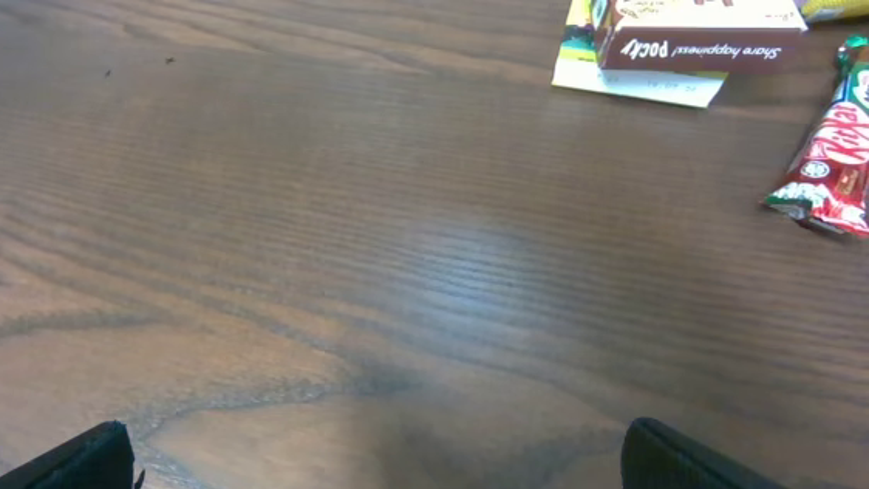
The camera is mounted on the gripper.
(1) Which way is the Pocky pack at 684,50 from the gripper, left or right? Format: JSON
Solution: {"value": "right"}
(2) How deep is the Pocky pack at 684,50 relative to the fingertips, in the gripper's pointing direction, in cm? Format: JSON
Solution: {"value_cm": 19.1}
